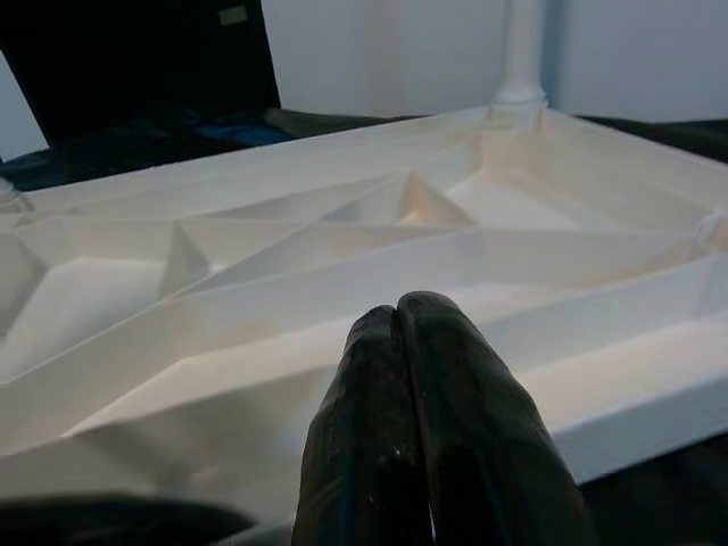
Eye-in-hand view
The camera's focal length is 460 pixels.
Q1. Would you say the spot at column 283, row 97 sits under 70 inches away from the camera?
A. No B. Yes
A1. B. Yes

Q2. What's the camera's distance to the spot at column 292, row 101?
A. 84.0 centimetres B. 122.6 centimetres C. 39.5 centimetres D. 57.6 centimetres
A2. A. 84.0 centimetres

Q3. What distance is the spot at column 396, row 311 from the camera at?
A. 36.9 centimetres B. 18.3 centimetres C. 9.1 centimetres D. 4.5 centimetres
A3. C. 9.1 centimetres

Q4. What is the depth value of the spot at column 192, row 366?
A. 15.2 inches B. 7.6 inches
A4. B. 7.6 inches

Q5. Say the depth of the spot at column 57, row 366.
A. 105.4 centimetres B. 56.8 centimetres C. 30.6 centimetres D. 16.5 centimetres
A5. D. 16.5 centimetres

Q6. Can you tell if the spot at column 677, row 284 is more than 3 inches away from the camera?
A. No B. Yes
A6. B. Yes

